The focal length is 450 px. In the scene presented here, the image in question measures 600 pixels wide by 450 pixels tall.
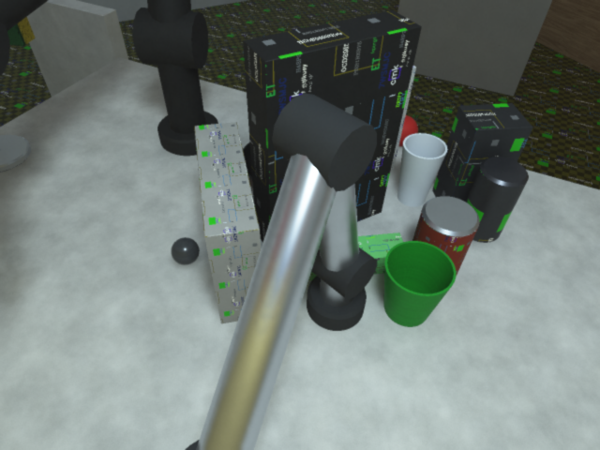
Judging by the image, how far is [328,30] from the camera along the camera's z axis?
1.655 ft

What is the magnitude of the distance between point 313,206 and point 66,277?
1.478 ft

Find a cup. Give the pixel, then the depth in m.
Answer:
(415, 276), 0.605 m

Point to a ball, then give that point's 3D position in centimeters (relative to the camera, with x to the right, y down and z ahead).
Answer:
(185, 250), at (-16.0, 3.6, 62.3)

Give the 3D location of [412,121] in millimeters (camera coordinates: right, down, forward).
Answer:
(209, -193, 833)

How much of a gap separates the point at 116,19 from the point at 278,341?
6.606 feet

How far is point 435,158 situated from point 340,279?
0.275m

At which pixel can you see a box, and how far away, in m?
(227, 215), 0.485 m

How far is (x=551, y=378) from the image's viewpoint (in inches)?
21.34

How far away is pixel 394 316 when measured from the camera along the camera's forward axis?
581mm

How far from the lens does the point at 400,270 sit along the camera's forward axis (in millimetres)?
599

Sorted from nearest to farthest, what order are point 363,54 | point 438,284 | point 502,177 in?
1. point 363,54
2. point 438,284
3. point 502,177

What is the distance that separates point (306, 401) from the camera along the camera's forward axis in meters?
0.515

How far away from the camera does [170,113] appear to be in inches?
31.41

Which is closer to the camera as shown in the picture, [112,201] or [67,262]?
[67,262]

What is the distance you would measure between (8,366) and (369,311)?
45.2 centimetres

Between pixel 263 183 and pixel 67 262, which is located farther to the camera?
pixel 67 262

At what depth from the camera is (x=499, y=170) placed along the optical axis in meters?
0.626

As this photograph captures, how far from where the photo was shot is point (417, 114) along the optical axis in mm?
2507

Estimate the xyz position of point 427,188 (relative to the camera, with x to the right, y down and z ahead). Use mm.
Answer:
(205, -58, 719)
